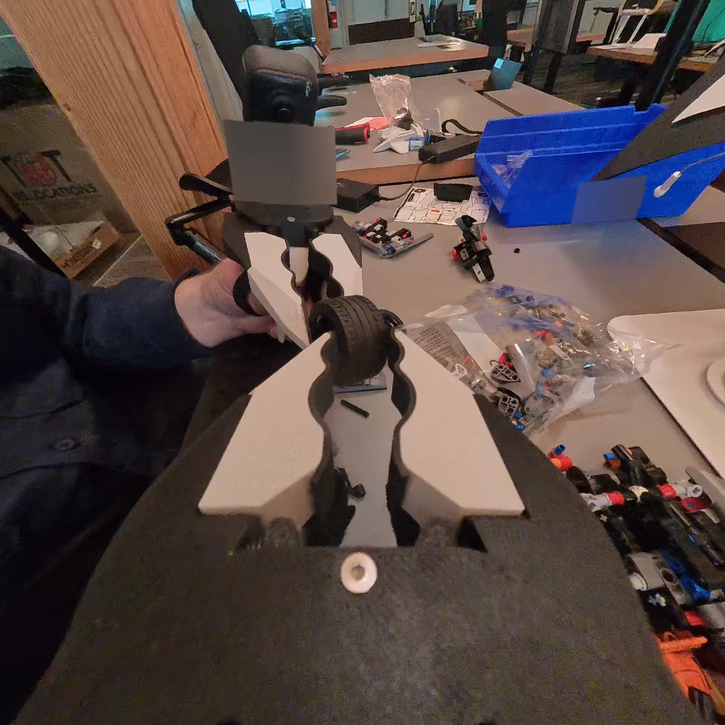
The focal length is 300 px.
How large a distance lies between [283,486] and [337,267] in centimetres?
15.7

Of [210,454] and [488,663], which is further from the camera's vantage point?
[210,454]

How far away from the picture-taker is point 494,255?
17.44 inches

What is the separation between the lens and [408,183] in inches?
25.82

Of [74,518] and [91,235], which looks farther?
[91,235]

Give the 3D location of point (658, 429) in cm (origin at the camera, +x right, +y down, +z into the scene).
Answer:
(24.7, 5.6, 25.4)

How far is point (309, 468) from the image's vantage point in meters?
0.071

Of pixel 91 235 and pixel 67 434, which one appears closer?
pixel 67 434

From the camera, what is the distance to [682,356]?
0.969 ft

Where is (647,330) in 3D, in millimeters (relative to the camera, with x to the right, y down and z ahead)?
(298, -34, 319)

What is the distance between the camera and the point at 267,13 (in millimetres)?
4289

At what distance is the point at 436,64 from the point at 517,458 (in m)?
2.060

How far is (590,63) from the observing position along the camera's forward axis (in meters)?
4.076

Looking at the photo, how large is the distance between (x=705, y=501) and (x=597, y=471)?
59mm

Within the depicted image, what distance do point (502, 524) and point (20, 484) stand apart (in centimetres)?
31.9

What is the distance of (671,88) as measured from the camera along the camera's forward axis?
169.1 cm

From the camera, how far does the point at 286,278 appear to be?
0.582 feet

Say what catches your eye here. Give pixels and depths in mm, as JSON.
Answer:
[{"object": "table", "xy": [569, 267], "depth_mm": 410}]
